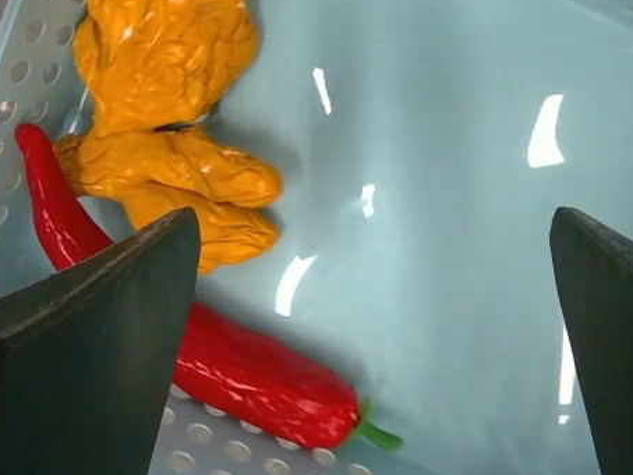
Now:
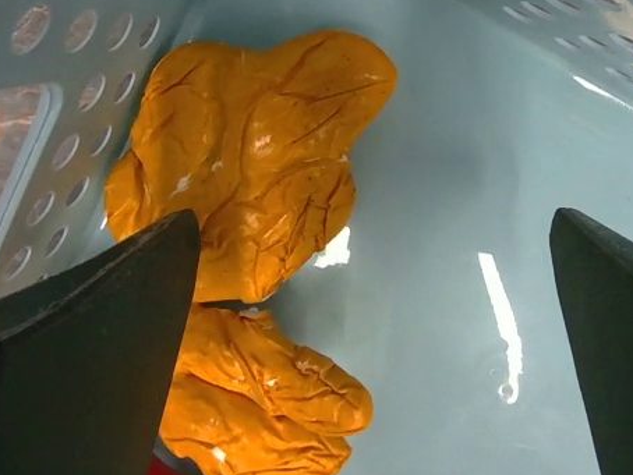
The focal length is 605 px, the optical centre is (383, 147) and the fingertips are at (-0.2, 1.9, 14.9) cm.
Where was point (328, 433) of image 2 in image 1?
[251, 203]
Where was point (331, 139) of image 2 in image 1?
out of view
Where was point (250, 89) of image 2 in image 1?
out of view
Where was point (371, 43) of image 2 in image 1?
out of view
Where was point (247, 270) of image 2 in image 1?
[180, 93]
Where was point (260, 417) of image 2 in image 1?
[204, 203]
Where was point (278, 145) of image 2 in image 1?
out of view
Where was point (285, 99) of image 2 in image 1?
out of view
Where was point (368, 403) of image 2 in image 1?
[277, 176]
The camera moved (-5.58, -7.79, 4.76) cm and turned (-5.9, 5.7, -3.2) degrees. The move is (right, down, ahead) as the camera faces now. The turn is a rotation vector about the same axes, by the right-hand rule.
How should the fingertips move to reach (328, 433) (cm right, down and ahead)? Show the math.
In image 1: (251, 203)
Lens distortion: small
With the camera's turn undone = (251, 203) rotated by (5.9, -5.7, 3.2) degrees = (186, 132)
Disparity in y = 132 − 433 = -301 px
Pixels from centre = 132 − 147 = -15 px
Depth = (focal length × move down − pixels from centre × move ahead) ÷ disparity = (605 × (-7.79) − (-15) × 4.76) ÷ (-301) = (-4712.95 − (-71.4)) ÷ (-301) = -4641.55 ÷ (-301) = 15.4 cm
Right of the camera = (x − centre x) × depth ÷ focal length = (328 − 383) × 15.4 ÷ 605 = -1.4 cm
Down from the camera = (y − centre y) × depth ÷ focal length = (433 − 147) × 15.4 ÷ 605 = 7.3 cm
Offset = (right, down, depth) − fingertips = (-1.4, 7.3, 15.4) − (-0.2, 1.9, 14.9) = (-1.2, 5.4, 0.5) cm
Between the fingers? no
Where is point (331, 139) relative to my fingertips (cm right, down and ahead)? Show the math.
In image 1: out of view, so can't triangulate
Estimated depth ≈ 14.8 cm
Right of the camera = (x − centre x) × depth ÷ focal length = (331 − 383) × 14.8 ÷ 605 = -1.3 cm
Down from the camera = (y − centre y) × depth ÷ focal length = (139 − 147) × 14.8 ÷ 605 = -0.2 cm
Offset = (right, down, depth) − fingertips = (-1.3, -0.2, 14.8) − (-0.2, 1.9, 14.9) = (-1.1, -2.1, -0.1) cm
Between the fingers? no
